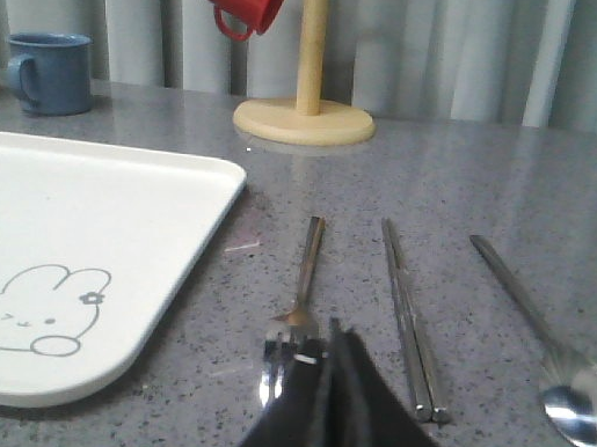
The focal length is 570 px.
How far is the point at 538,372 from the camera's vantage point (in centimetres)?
25.9

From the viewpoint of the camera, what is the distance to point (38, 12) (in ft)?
2.38

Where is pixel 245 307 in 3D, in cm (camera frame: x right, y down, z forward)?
(-2.7, 4.3, 29.0)

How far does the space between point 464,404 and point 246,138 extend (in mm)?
370

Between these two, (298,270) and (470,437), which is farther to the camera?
(298,270)

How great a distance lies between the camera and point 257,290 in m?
0.30

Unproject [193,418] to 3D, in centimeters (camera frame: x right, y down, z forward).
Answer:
(-4.0, 7.4, 22.0)

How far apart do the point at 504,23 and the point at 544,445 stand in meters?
0.54

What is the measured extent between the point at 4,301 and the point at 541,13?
62.0cm

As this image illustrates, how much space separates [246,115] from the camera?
58.6 cm

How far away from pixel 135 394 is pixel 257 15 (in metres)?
0.41

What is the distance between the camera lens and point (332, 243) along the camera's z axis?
36.2 centimetres

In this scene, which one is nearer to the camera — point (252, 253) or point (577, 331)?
point (577, 331)

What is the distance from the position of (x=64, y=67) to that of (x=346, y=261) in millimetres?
372

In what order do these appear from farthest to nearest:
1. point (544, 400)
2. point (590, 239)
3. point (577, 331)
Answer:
1. point (590, 239)
2. point (577, 331)
3. point (544, 400)

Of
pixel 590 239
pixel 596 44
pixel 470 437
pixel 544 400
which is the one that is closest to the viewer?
pixel 470 437

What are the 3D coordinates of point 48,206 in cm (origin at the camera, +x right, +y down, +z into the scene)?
(-16.0, -1.1, 37.6)

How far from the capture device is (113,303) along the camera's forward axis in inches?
11.15

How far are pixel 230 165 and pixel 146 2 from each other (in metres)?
0.36

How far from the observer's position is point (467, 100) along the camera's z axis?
0.68m

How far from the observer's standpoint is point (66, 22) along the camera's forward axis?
0.73 m

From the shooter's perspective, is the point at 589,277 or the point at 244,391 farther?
the point at 589,277

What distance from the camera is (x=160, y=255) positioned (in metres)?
0.33
